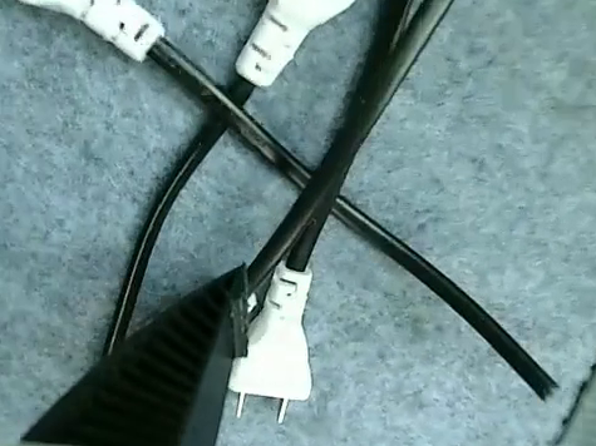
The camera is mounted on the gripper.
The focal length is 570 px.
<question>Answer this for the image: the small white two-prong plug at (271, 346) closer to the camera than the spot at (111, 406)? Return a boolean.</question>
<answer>False</answer>
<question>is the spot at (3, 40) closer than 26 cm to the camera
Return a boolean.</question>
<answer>True</answer>
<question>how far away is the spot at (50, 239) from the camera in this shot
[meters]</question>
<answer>Around 0.147 m.</answer>
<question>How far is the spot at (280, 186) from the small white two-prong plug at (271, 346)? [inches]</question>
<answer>Just about 1.7 in.</answer>
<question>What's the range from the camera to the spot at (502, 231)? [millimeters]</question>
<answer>Estimated at 148 mm.</answer>
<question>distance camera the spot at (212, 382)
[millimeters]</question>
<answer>105 mm, roughly.</answer>
